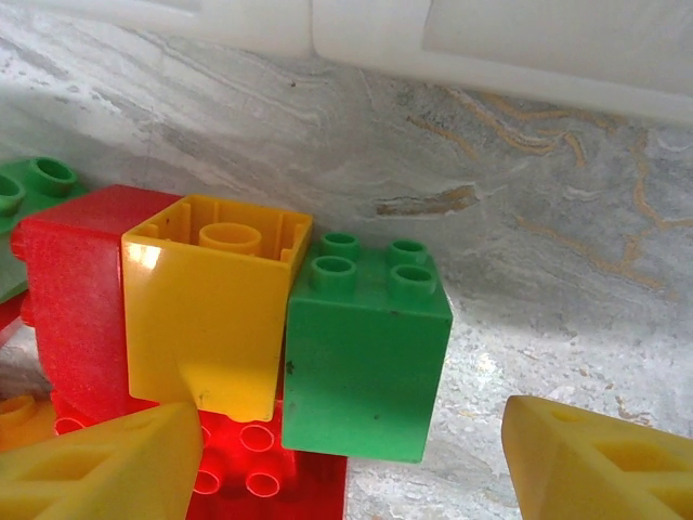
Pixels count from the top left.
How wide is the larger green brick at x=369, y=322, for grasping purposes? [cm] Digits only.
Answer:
3.1
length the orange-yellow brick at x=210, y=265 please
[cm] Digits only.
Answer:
4.6
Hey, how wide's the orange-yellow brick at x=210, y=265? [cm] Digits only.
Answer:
3.2
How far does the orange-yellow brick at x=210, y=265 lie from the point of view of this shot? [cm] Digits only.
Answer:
7.8
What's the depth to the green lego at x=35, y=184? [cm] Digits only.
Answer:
9.2
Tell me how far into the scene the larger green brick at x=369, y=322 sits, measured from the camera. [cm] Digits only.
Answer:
8.0
